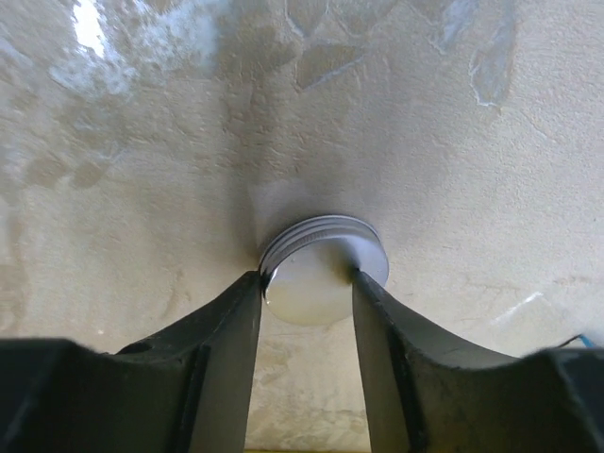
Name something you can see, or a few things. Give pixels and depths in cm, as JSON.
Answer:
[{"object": "silver-grey cap", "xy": [324, 275], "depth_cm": 15.3}]

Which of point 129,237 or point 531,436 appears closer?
point 531,436

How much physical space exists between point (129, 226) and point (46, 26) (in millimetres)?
66

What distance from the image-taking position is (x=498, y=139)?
5.24 inches

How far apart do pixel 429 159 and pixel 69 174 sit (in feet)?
0.401

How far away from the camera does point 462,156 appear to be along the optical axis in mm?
135

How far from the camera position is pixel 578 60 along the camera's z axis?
118 mm

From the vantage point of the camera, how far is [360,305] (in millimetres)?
121

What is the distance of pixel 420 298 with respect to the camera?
0.620 feet

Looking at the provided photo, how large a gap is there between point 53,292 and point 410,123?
0.505 ft

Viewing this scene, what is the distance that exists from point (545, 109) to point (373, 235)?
7.5 cm

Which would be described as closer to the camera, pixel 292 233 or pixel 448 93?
pixel 448 93

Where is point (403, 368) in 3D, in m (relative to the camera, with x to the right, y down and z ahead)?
(0.018, 0.026, 0.069)

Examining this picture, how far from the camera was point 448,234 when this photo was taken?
0.530ft

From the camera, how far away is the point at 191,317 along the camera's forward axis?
0.309ft

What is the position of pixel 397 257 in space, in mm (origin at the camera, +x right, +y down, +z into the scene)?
(39, 11, 166)

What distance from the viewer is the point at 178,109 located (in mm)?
110

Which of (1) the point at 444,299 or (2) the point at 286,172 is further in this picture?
(1) the point at 444,299
